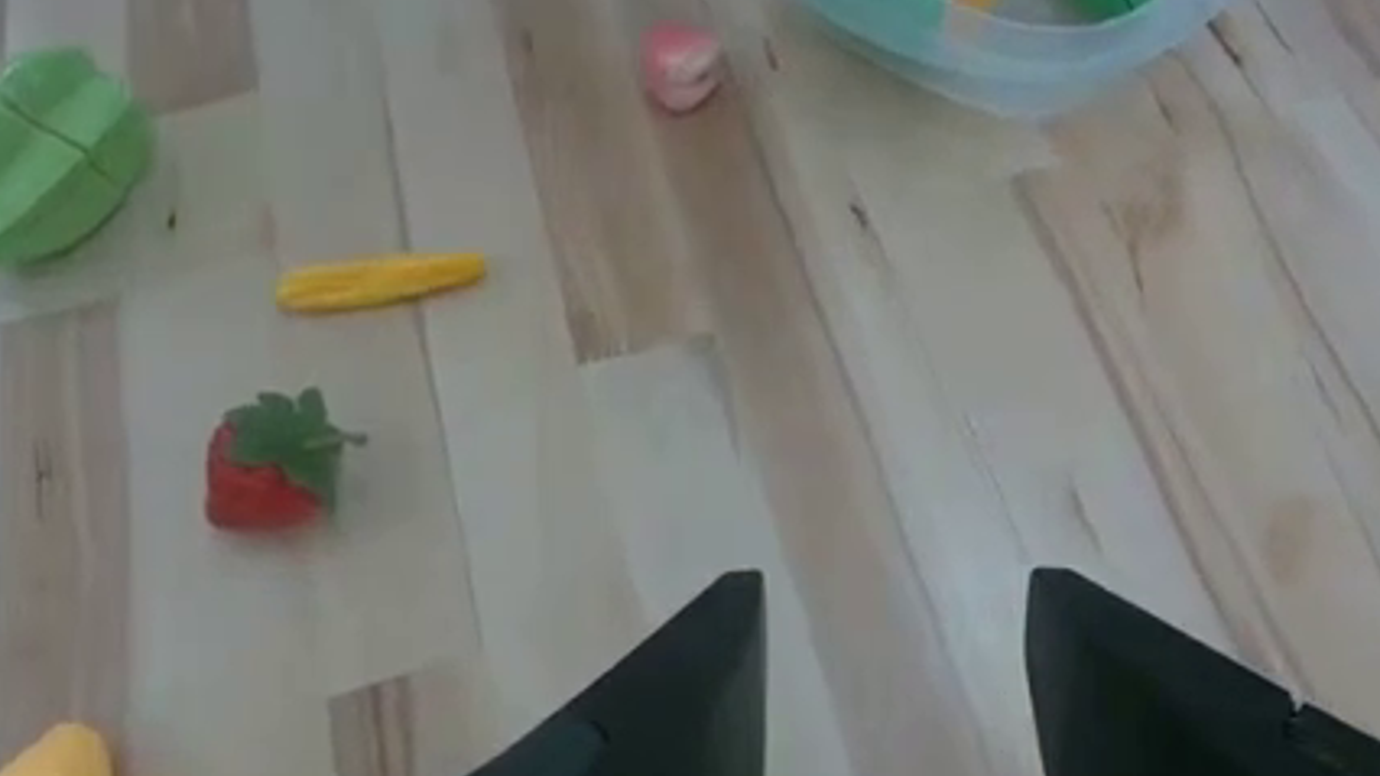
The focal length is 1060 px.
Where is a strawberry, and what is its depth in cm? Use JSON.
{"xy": [271, 456], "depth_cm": 28.8}
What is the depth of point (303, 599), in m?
0.300
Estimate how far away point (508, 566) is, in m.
0.303
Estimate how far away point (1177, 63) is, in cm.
38.4
